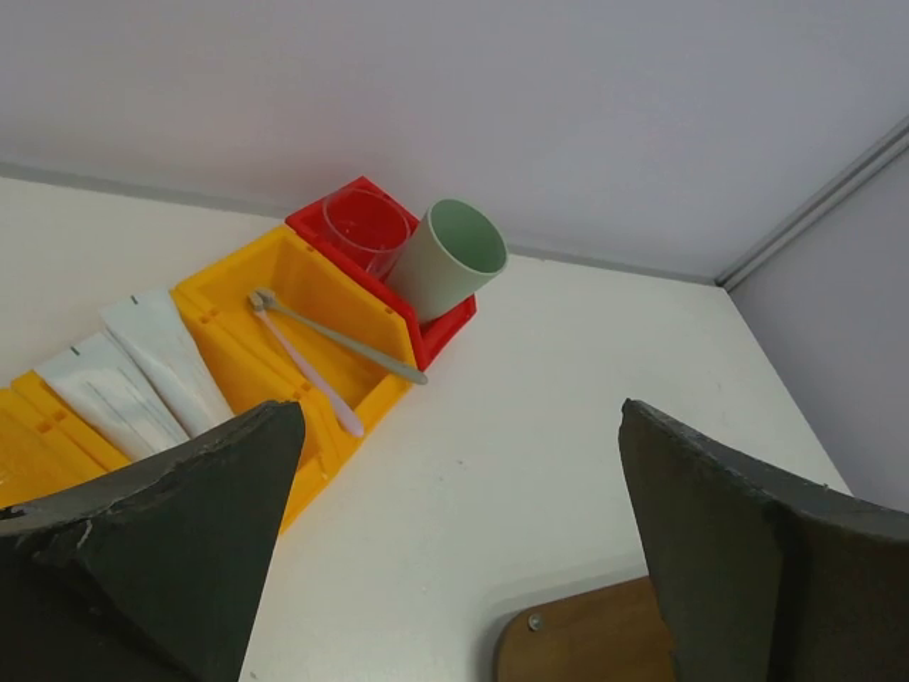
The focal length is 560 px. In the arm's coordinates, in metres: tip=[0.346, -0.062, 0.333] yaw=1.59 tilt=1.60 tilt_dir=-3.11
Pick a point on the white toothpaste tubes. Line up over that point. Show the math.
White toothpaste tubes: pixel (135, 370)
Spot straight below the gripper: (256, 655)
Error right in the image ≈ -0.126 m
Error up in the image ≈ 0.141 m
Image right, in the arm's axes = (cos(yaw), sin(yaw)) = (cos(1.59), sin(1.59)) = (-0.019, 1.000)
Image up, in the arm's axes = (-sin(yaw), cos(yaw)) = (-1.000, -0.019)
Move = error right × image right + error up × image up = -0.126 × (-0.019, 1.000) + 0.141 × (-1.000, -0.019) = (-0.139, -0.129) m
New position = tip + move = (0.346, -0.062) + (-0.139, -0.129) = (0.207, -0.191) m
Distance to move = √((-0.139)² + (-0.129)²) = 0.190 m
Lined up already (within 0.02 m)? 0.190 ≥ 0.02, so no
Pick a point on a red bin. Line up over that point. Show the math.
Red bin: pixel (320, 219)
Spot straight below the gripper: (256, 655)
Error right in the image ≈ -0.041 m (as if seen from straight overhead; perspective puts the point's pixel right of the landing spot)
Error up in the image ≈ 0.335 m
Image right, in the arm's axes = (cos(yaw), sin(yaw)) = (cos(1.59), sin(1.59)) = (-0.019, 1.000)
Image up, in the arm's axes = (-sin(yaw), cos(yaw)) = (-1.000, -0.019)
Move = error right × image right + error up × image up = -0.041 × (-0.019, 1.000) + 0.335 × (-1.000, -0.019) = (-0.334, -0.047) m
New position = tip + move = (0.346, -0.062) + (-0.334, -0.047) = (0.012, -0.109) m
Distance to move = √((-0.334)² + (-0.047)²) = 0.337 m
Lined up already (within 0.02 m)? 0.337 ≥ 0.02, so no
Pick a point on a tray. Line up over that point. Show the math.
Tray: pixel (583, 641)
Spot straight below the gripper: (256, 655)
Error right in the image ≈ 0.245 m
Error up in the image ≈ 0.031 m
Image right, in the arm's axes = (cos(yaw), sin(yaw)) = (cos(1.59), sin(1.59)) = (-0.019, 1.000)
Image up, in the arm's axes = (-sin(yaw), cos(yaw)) = (-1.000, -0.019)
Move = error right × image right + error up × image up = 0.245 × (-0.019, 1.000) + 0.031 × (-1.000, -0.019) = (-0.036, 0.244) m
New position = tip + move = (0.346, -0.062) + (-0.036, 0.244) = (0.310, 0.182) m
Distance to move = √((-0.036)² + 0.244²) = 0.247 m
Lined up already (within 0.02 m)? 0.247 ≥ 0.02, so no
